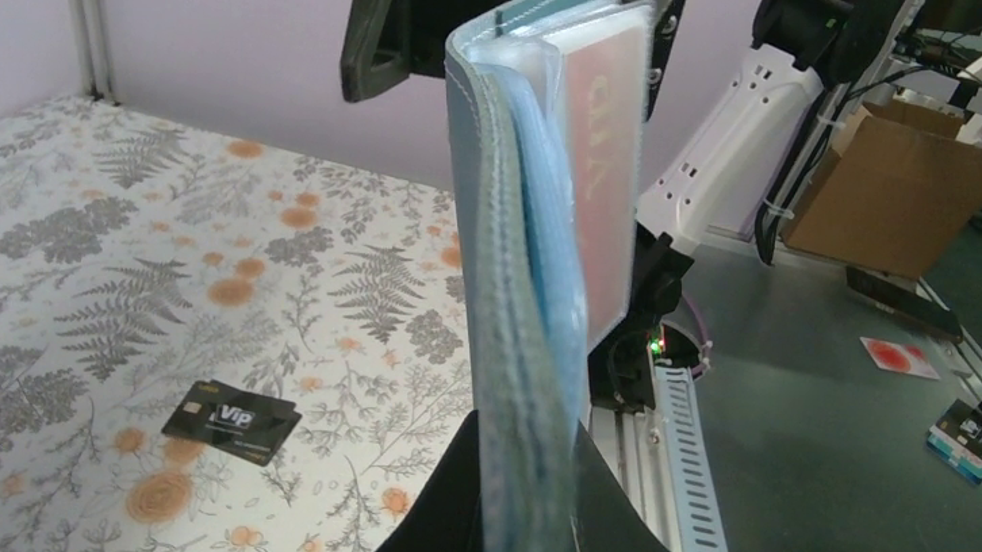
Input: What would you say the width of the black card seen at (242, 421) is, in millimetres? Number only.
Output: 49
Input: Next: overall length of the black card seen at (242, 421). Answer in millimetres. Number only.
Output: 91
Input: From this vantage point, how far off is the black card seen at (242, 421), in millimetres? Number only.
Output: 467
